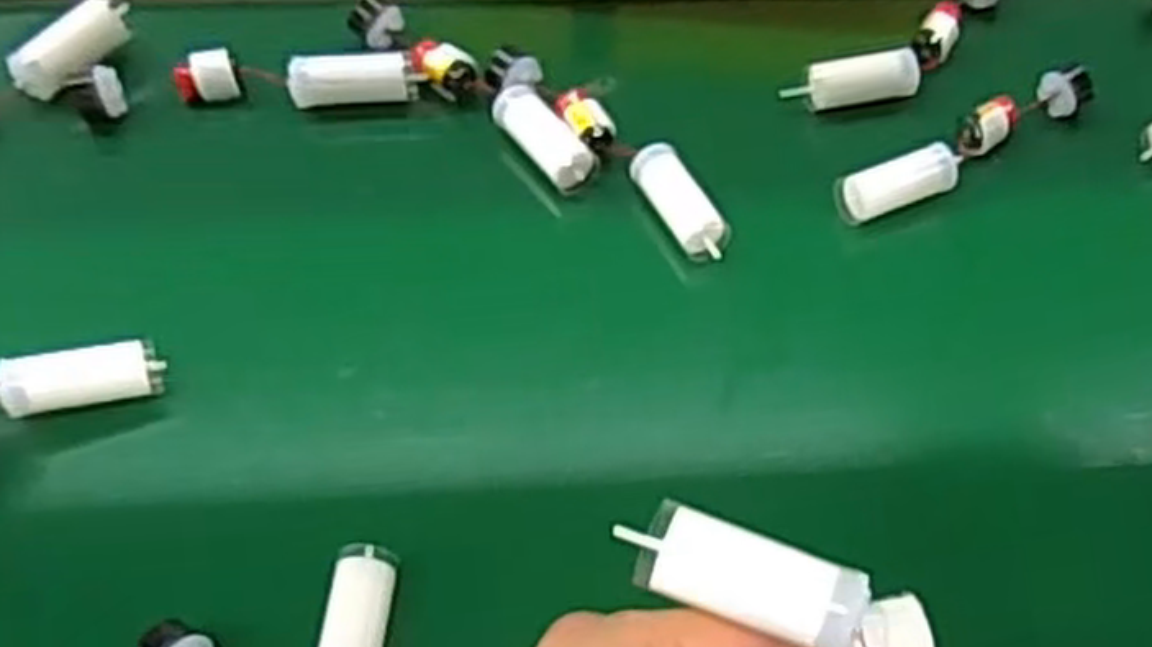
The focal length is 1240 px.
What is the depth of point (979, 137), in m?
0.553
